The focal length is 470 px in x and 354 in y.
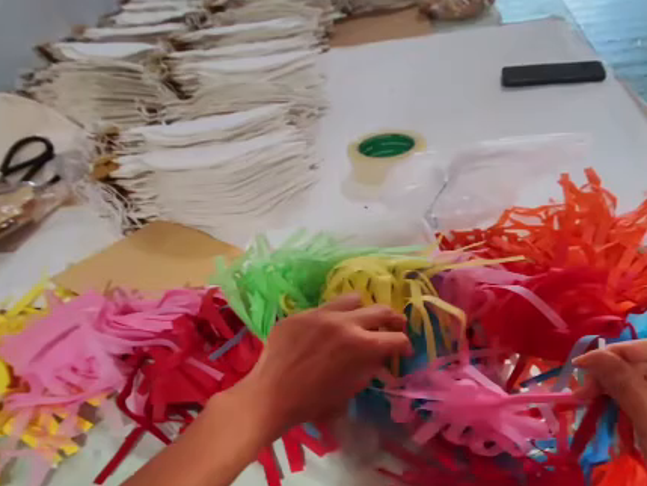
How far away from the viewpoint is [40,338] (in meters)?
0.500

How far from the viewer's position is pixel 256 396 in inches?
11.38

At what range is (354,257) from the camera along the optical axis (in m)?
0.410

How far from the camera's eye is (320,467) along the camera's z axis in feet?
1.144

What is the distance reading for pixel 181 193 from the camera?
639mm

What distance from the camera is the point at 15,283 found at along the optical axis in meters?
0.655

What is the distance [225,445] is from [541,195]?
0.518 m

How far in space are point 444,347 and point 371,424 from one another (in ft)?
0.358

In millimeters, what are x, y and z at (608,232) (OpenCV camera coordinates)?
(304, -17, 496)

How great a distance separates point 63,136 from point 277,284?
0.595 metres

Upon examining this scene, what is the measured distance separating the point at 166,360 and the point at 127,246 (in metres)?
0.311

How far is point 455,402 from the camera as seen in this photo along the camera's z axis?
31.5 cm

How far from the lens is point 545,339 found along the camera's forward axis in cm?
36.5

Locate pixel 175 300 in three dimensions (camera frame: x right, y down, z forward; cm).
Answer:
(-15.4, 8.1, 51.3)

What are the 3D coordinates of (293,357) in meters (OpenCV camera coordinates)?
(-0.021, 0.099, 0.306)

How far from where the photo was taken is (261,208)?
2.173ft
